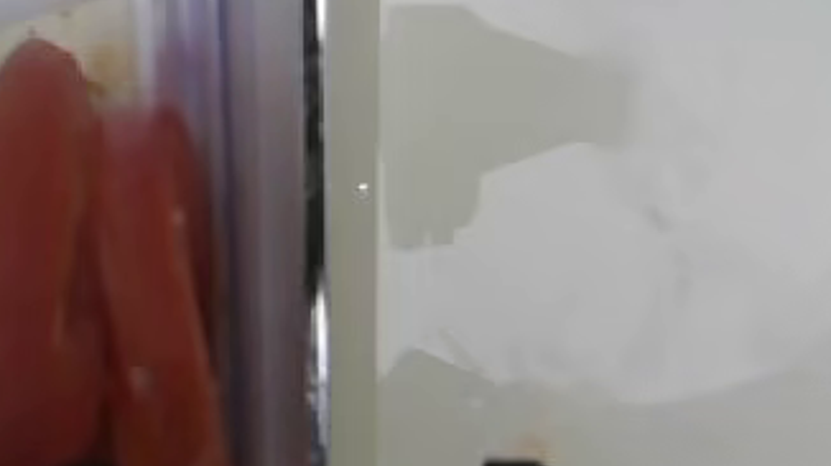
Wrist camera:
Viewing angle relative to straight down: 18°
